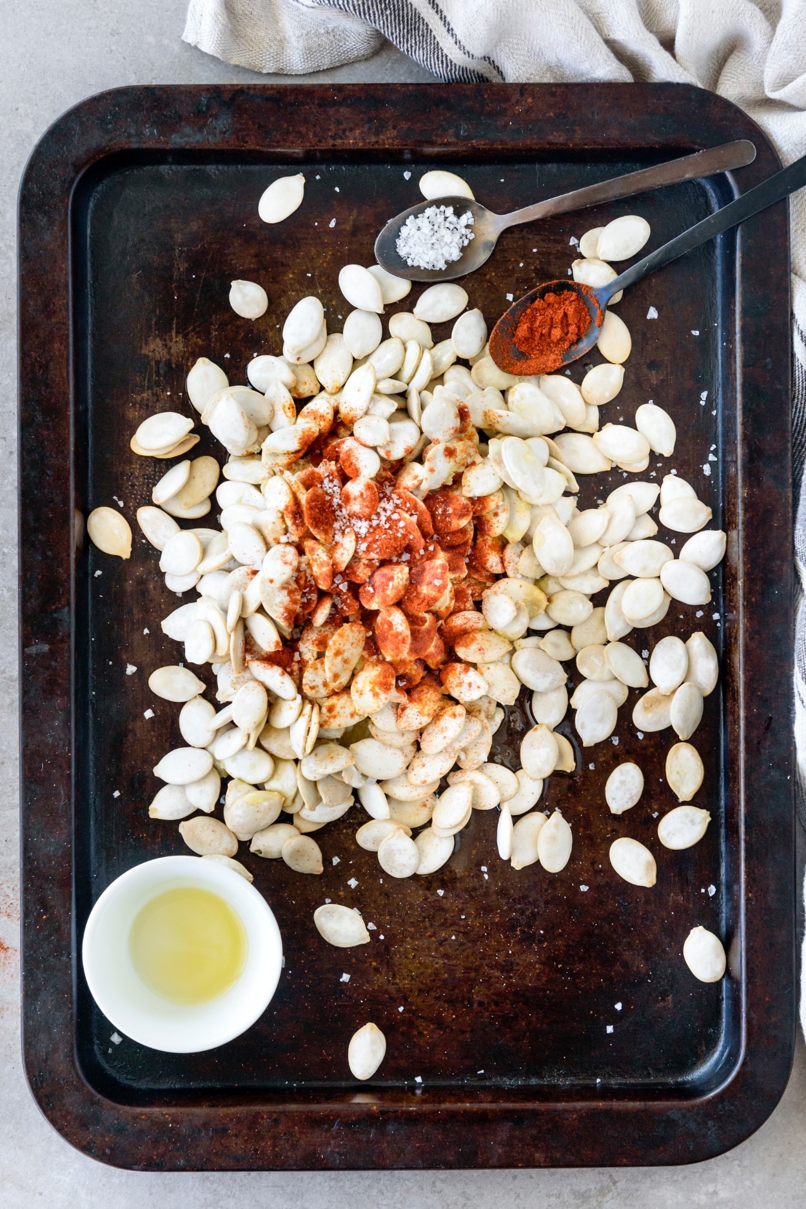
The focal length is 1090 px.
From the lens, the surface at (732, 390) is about 40.9cm away.
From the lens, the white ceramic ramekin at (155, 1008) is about 37.7cm away.
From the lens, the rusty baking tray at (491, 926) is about 41.0cm away.
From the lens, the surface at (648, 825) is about 41.2cm away.
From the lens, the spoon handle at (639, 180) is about 39.6cm away.
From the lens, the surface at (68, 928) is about 39.9cm away.
